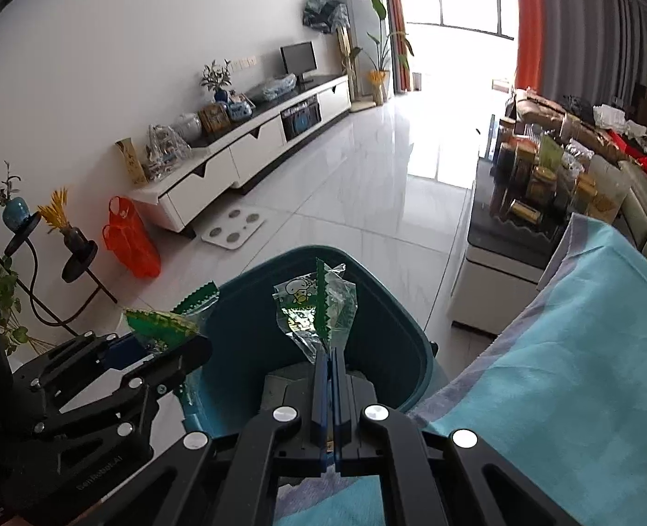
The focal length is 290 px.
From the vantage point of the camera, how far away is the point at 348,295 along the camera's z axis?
6.08 inches

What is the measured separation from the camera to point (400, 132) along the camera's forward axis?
2.106 m

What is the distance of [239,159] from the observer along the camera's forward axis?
154.2cm

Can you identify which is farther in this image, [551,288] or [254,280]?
[254,280]

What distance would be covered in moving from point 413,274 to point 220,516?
1.131 m

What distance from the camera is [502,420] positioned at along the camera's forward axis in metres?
0.109

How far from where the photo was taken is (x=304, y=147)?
2054 mm

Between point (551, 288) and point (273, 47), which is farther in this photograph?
point (273, 47)

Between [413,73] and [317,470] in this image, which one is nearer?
[317,470]

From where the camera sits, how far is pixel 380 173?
167.4 centimetres

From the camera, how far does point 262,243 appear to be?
4.398ft

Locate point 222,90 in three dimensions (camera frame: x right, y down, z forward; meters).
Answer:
(-0.656, -1.144, 1.527)

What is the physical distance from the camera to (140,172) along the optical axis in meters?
1.222

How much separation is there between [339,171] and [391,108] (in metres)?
1.458

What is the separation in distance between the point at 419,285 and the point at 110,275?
1.621 meters

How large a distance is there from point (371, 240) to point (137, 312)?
3.882 ft

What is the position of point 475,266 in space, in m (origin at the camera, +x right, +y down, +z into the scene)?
(0.383, 0.001, 0.648)

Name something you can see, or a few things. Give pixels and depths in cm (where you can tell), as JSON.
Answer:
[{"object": "teal cloth", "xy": [579, 339]}, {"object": "bin", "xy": [254, 334], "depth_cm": 30.9}, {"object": "orange bag", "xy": [132, 241], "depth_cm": 114.8}]
